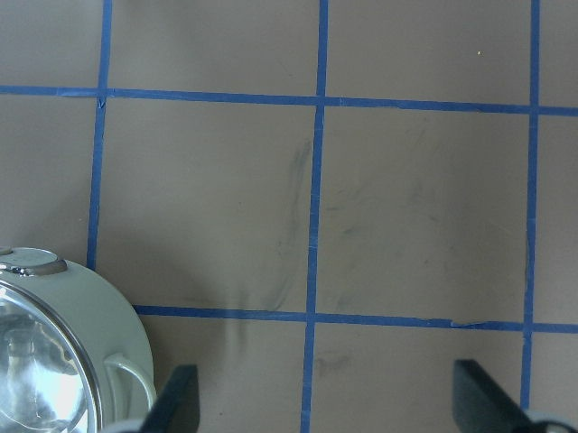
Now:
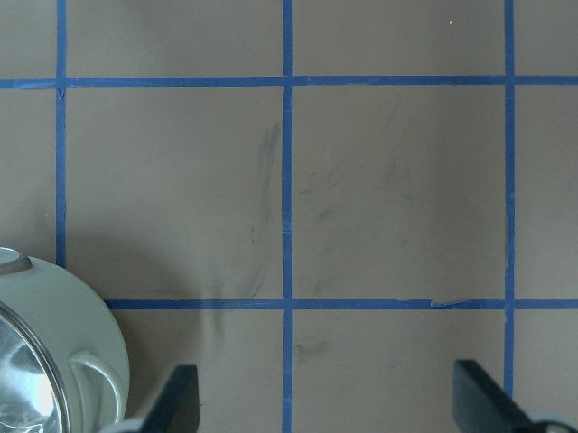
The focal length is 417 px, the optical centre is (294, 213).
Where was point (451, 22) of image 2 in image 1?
[479, 52]
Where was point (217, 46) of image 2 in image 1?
[254, 65]
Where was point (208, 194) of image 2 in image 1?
[238, 206]
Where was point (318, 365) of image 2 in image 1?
[338, 380]
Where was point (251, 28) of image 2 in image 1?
[288, 49]
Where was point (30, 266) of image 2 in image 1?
[66, 268]
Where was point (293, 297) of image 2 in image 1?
[317, 311]
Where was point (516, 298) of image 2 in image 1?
[534, 321]
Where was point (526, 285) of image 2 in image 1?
[545, 309]
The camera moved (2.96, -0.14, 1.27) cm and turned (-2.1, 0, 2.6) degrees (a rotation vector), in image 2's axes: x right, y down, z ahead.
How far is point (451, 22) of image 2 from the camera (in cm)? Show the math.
Match in image 1: (479, 52)
Lens distortion: small
Corrected for the turn = (479, 52) rotated by (2.1, 0, -2.6) degrees = (474, 26)
Disparity in x = 474 − 451 = 23 px
Pixels from centre = 474 − 294 = 180 px
Depth = (focal length × move right − pixels from centre × move ahead) / disparity = (417 × 2.96 − 180 × 1.27) / 23 = (1234.32 − 228.6) / 23 = 1005.72 / 23 = 43.7 cm
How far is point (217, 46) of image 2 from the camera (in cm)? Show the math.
Match in image 1: (254, 65)
Lens distortion: small
Corrected for the turn = (254, 65) rotated by (2.1, 0, -2.6) degrees = (246, 50)
Disparity in x = 246 − 217 = 29 px
Pixels from centre = 246 − 294 = -48 px
Depth = (focal length × move right − pixels from centre × move ahead) / disparity = (417 × 2.96 − (-48) × 1.27) / 29 = (1234.32 − (-60.96)) / 29 = 1295.28 / 29 = 44.7 cm
